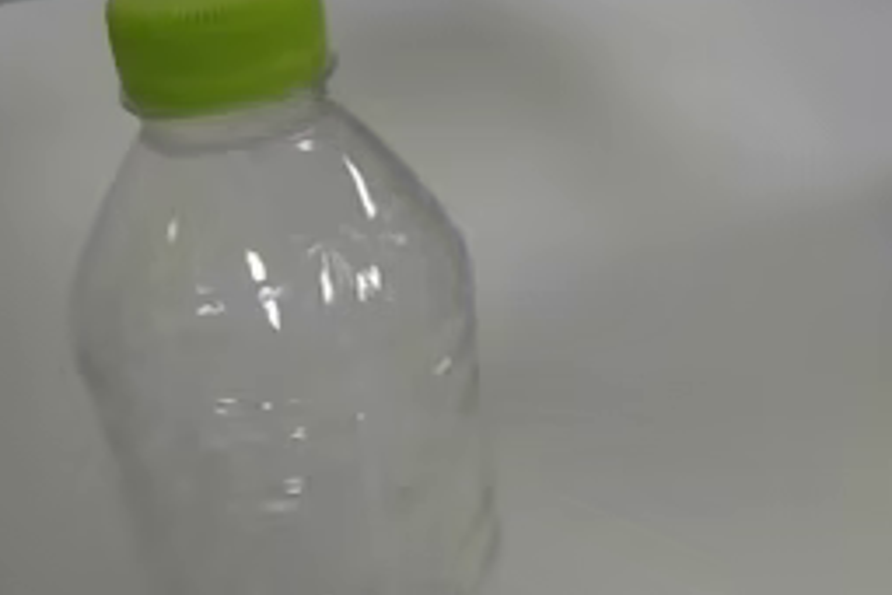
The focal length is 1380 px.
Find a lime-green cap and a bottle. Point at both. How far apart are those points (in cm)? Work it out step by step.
Lime-green cap: at (208, 33), depth ≈ 18.7 cm
Bottle: at (285, 372), depth ≈ 20.6 cm
Offset across the image ≈ 4.5 cm
Depth offset = 20.6 − 18.7 = 1.9 cm
Total distance = √(offset across the image² + depth offset²) = √(4.5² + 1.9²) = 4.9 cm
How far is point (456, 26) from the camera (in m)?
0.79
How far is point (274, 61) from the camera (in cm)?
19.1
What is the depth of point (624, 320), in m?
0.51
